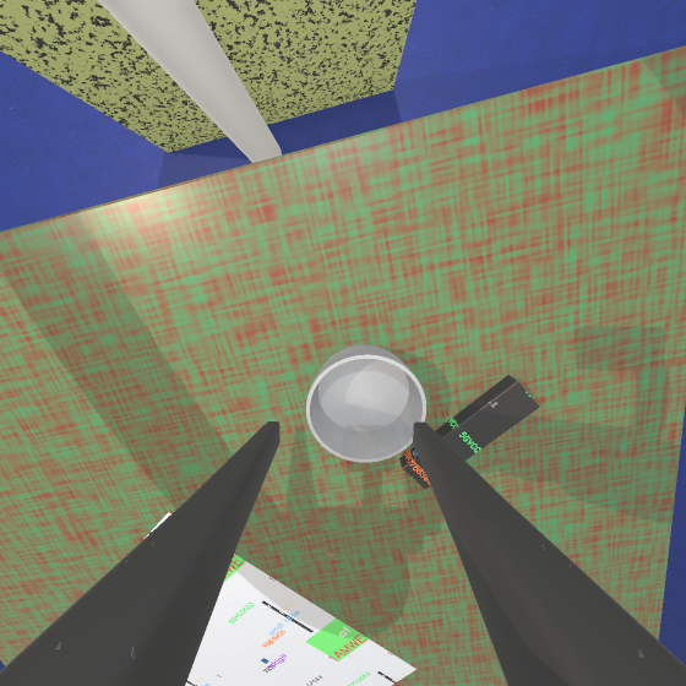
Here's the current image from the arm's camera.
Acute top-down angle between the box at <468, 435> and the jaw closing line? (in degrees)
44°
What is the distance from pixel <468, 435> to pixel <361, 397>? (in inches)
3.1 in
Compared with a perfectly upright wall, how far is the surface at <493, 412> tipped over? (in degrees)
90°
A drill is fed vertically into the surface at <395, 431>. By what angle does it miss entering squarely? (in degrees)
83°
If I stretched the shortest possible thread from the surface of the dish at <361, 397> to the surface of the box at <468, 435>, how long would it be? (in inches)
1.1 in
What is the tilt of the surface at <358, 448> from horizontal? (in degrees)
86°
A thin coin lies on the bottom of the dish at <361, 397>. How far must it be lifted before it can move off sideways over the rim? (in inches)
1.1 in
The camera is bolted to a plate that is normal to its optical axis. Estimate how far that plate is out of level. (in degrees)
16°
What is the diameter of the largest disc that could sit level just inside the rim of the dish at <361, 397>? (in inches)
2.7 in
